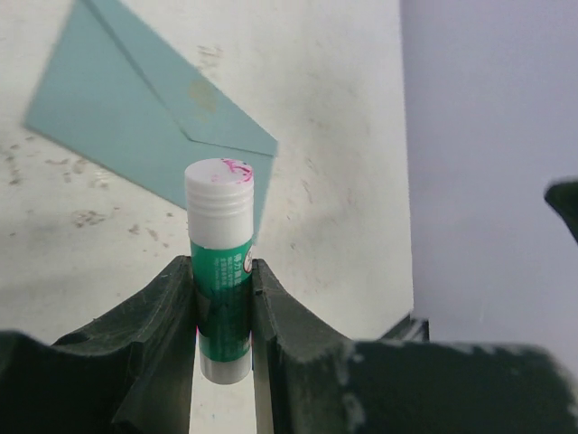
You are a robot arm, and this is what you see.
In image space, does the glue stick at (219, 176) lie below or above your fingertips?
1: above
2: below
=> 1
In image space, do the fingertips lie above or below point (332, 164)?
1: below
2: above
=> 1
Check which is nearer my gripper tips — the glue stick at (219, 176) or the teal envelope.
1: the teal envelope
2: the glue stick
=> 2
